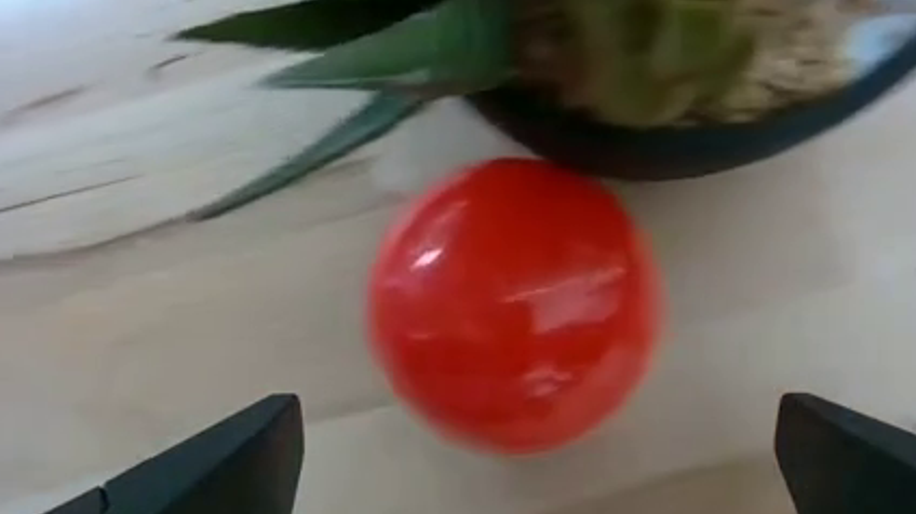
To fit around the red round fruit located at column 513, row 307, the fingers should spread 5.0 cm.
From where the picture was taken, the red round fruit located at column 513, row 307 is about 11.7 cm away.
